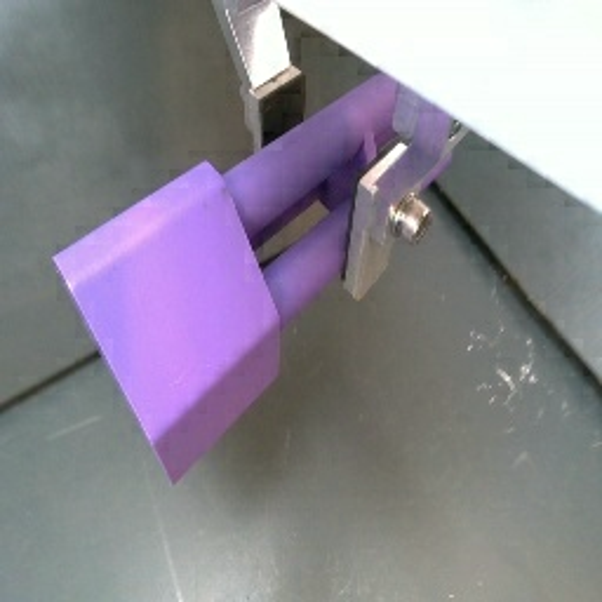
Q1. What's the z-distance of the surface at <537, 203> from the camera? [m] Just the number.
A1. 0.24

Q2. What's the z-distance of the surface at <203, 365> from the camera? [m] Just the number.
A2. 0.11

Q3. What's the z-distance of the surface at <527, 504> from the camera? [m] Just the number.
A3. 0.20

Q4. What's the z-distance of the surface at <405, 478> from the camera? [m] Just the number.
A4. 0.20

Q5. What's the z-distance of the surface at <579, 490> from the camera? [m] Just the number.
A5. 0.20

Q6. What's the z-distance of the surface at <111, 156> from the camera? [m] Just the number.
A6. 0.21

